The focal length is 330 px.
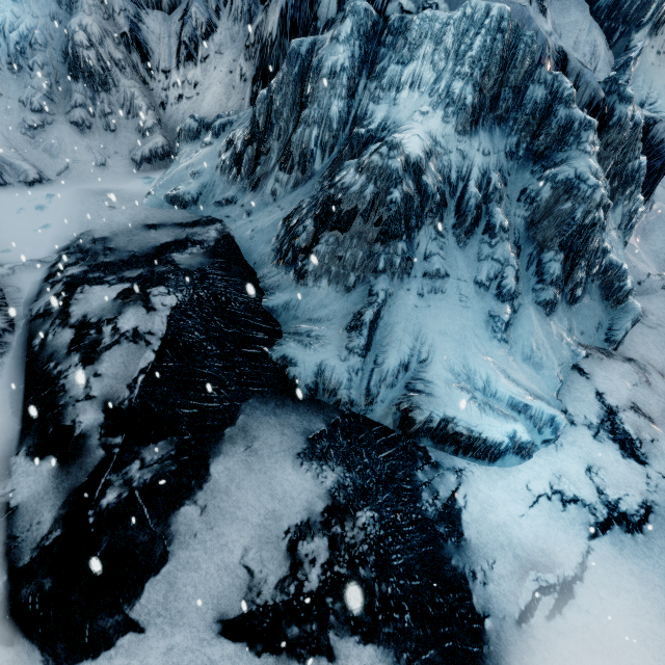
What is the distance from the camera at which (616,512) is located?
18.9 ft

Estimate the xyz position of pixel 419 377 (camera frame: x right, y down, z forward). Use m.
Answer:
(1.62, 0.84, 6.20)

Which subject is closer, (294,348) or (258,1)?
(294,348)

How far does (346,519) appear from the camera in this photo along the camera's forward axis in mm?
4496

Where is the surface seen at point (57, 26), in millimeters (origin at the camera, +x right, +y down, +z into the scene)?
(-7852, -8743, 9500)

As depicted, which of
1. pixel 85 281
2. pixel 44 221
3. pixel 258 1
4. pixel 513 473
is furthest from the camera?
pixel 258 1

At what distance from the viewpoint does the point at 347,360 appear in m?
6.17

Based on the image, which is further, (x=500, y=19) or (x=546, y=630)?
(x=500, y=19)

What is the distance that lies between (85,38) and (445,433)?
1343 centimetres

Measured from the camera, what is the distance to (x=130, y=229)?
8.23 m

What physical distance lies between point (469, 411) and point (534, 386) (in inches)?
87.8

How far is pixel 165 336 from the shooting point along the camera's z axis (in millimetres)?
5457

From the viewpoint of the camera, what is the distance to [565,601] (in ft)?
16.3

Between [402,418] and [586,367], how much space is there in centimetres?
487

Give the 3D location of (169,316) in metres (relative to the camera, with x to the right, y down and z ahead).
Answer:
(-2.72, -0.27, 5.56)

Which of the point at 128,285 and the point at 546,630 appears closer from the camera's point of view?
the point at 546,630

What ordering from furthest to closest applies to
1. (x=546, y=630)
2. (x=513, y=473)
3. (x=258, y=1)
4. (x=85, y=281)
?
(x=258, y=1), (x=85, y=281), (x=513, y=473), (x=546, y=630)

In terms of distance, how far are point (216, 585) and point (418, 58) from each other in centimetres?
1006

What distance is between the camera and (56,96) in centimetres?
956

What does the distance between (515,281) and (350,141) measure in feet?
15.7

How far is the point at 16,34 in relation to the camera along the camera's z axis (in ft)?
30.2

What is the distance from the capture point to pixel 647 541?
559 centimetres

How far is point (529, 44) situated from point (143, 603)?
1148 centimetres
